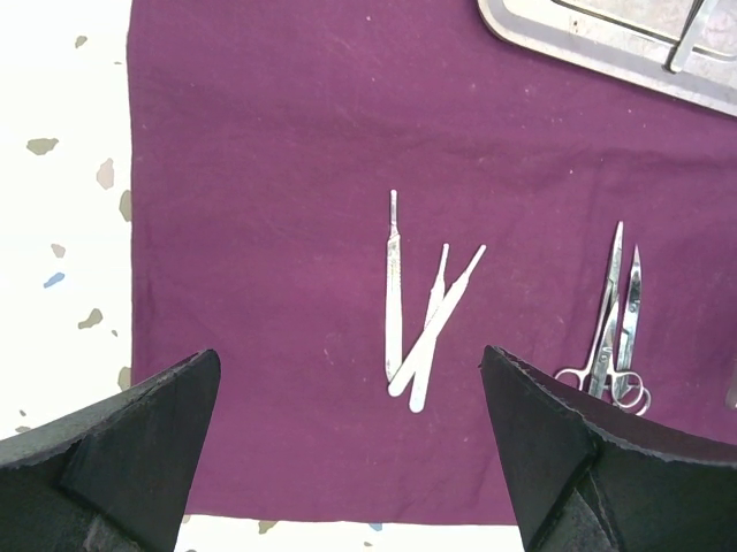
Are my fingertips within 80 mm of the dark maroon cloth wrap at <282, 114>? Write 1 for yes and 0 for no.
0
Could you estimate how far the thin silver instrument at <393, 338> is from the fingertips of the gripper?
My estimate: 171 mm.
